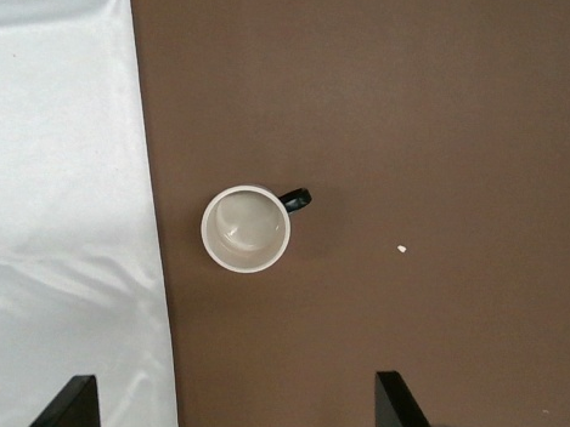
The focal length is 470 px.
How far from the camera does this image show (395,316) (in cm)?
60.7

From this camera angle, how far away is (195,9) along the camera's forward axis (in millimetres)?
550

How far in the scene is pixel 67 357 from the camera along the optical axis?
604mm

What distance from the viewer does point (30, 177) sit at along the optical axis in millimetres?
571

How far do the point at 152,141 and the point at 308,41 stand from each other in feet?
0.731

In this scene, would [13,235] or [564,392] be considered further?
[564,392]

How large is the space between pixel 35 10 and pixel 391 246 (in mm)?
518

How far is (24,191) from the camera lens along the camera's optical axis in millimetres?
573

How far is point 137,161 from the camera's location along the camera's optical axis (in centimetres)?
57.1

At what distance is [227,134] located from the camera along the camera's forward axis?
0.571 meters

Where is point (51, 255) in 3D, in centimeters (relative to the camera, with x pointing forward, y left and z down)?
(58.5, 29.6, 5.3)

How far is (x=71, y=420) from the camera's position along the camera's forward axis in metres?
0.127

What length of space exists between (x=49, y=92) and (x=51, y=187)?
0.116 meters

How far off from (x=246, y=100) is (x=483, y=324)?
414 millimetres

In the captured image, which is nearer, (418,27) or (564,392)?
(418,27)

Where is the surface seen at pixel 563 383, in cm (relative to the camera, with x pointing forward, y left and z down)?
(62.4, -36.4, 22.3)

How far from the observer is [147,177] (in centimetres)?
57.4

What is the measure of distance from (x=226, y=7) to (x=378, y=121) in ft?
0.743

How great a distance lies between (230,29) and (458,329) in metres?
0.471

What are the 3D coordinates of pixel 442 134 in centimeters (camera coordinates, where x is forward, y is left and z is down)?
(57.7, -19.2, -9.7)
